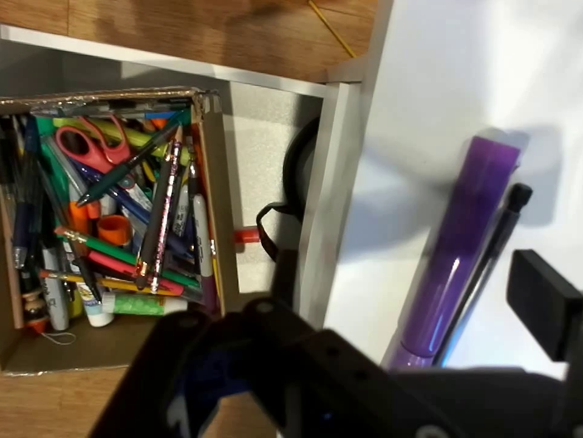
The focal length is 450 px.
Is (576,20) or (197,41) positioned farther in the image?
(197,41)

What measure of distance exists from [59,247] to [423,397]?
43.1cm

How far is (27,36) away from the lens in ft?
1.410

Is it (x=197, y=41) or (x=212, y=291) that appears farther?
(x=197, y=41)

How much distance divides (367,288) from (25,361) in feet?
1.214

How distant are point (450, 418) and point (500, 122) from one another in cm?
14.1

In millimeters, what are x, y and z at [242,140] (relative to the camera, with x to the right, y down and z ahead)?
(-63, -103, 589)

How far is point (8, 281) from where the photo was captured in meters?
0.429

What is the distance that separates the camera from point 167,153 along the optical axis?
41.5 cm

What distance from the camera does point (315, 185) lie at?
408mm

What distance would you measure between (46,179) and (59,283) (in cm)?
10.5

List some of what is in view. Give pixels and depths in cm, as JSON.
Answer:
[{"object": "thick purple marker", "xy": [458, 244], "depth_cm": 18.3}, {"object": "thin dark pencil", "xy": [484, 268], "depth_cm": 19.3}]

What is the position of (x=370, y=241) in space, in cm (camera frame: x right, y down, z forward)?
(3.5, 1.0, 19.3)

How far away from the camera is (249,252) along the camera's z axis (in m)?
0.629

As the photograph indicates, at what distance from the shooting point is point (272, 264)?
63.3 cm

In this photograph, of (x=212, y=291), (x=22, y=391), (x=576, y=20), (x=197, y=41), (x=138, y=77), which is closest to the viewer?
(x=576, y=20)

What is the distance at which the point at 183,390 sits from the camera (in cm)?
9.1

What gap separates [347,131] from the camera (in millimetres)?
317
